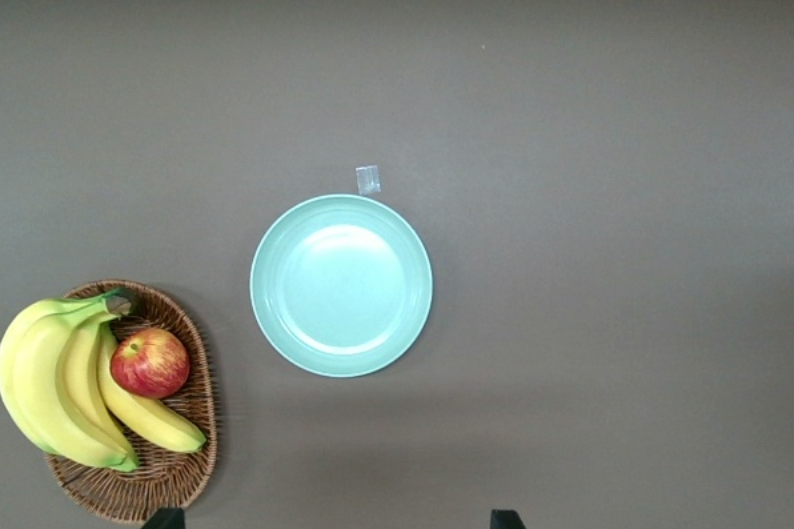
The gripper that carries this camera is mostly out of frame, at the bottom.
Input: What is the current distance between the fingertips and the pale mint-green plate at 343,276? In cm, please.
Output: 42.6
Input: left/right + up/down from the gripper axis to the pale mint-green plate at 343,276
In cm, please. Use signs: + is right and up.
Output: -2.2, 8.0
